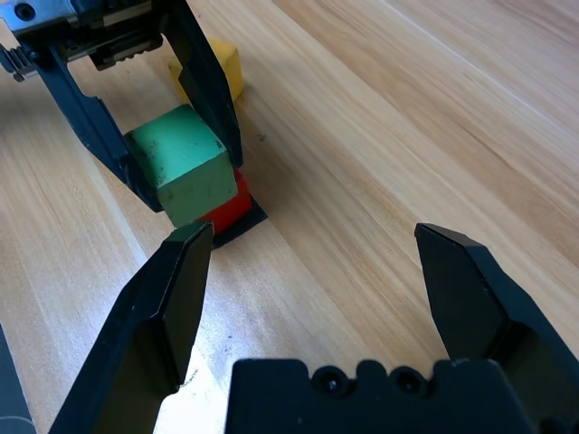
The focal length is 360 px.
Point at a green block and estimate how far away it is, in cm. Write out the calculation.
Position in the image: (184, 160)
Endpoints: (160, 117), (211, 208)
Span in pixels = sqrt((211 - 160)**2 + (208 - 117)**2) = 104 px
Actual span ~ 5.5 cm
Depth = focal length * actual span / span in pixels = 360 * 5.5 / 104 = 19.0 cm
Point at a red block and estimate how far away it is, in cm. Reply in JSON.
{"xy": [223, 216], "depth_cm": 23.2}
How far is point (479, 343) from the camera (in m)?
0.088
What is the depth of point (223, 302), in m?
0.219
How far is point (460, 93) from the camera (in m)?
0.296
